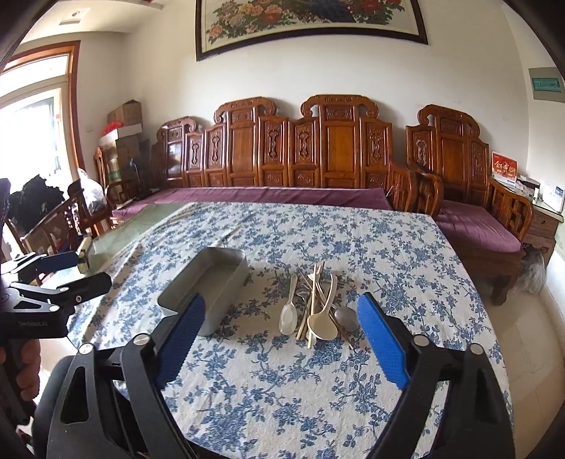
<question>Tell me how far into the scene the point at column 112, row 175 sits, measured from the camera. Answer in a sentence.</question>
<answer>From the lens, the point at column 112, row 175 is about 5.1 feet away.</answer>
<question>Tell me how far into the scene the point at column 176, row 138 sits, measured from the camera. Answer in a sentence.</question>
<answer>From the lens, the point at column 176, row 138 is about 5.4 feet away.</answer>
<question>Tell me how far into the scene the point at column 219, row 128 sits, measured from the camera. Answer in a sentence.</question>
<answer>From the lens, the point at column 219, row 128 is about 4.9 feet away.</answer>
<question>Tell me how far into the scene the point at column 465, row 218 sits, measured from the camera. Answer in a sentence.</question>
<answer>From the lens, the point at column 465, row 218 is about 2.8 feet away.</answer>
